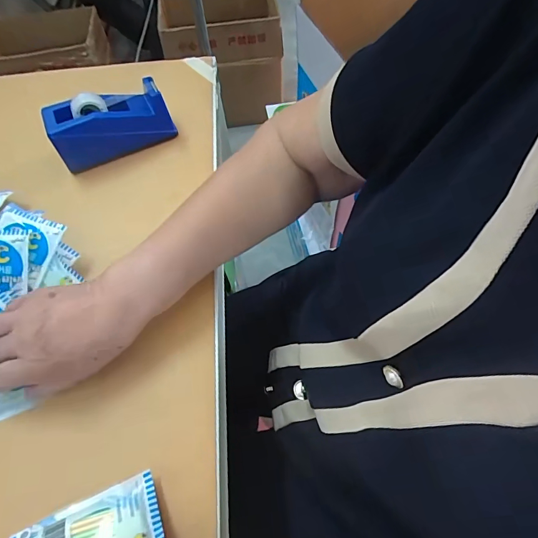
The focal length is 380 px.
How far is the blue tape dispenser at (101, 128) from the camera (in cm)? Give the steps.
Edges: (51, 142), (164, 100)
Physical span ≈ 15.9 cm
Span in pixels = √((164 − 51)² + (142 − 100)²) = 121 px
Distance from the camera = focal length × physical span / span in pixels = 380 × 15.9 / 121 = 49.9 cm
